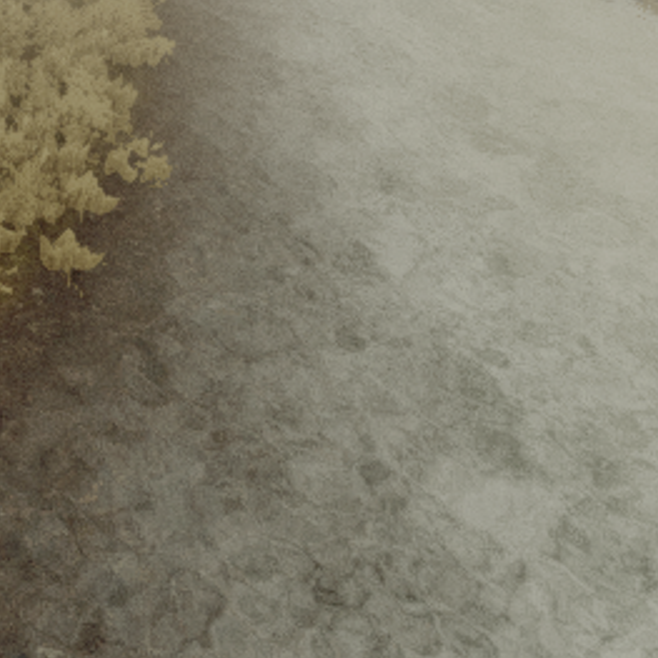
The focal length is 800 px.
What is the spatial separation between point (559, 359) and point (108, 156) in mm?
5037

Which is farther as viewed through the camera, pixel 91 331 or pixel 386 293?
pixel 386 293

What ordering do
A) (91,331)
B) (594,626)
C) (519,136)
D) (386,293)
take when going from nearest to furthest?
(91,331) → (594,626) → (386,293) → (519,136)

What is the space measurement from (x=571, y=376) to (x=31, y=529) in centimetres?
561

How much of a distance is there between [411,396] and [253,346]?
1510 mm

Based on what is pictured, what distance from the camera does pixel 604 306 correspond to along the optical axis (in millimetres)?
9917

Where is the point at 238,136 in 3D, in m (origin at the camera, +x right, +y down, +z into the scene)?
(-1.05, -2.25, 9.04)

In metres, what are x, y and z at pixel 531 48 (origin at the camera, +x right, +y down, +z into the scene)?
(3.54, -5.01, 14.28)

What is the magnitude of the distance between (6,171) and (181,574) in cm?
354

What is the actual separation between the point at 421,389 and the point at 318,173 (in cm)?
286

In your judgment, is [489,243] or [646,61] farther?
[646,61]

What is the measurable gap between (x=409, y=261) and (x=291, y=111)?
2.53 metres

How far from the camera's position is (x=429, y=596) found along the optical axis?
21.4 ft

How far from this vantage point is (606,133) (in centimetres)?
1312

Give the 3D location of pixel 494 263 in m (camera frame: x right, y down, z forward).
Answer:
(1.80, -0.81, 9.52)

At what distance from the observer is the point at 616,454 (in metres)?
8.38

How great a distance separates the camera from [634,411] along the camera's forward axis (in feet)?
29.2

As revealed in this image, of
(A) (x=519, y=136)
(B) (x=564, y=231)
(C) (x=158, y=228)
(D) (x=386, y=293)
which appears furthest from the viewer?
(A) (x=519, y=136)

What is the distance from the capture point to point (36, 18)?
8.55 m

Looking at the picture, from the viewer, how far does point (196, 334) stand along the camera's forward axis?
7006 mm

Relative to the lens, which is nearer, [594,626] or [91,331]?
[91,331]

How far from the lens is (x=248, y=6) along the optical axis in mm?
11175

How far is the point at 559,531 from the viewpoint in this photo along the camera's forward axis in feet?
24.5
